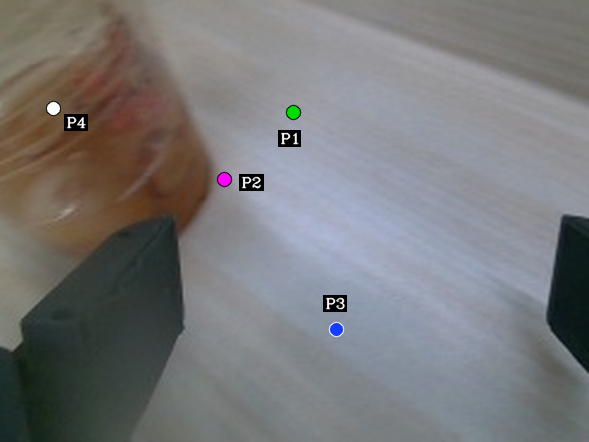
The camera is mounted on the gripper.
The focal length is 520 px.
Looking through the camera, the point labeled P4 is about 107 mm away.
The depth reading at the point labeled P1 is 165 mm.
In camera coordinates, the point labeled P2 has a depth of 159 mm.
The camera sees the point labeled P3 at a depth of 131 mm.
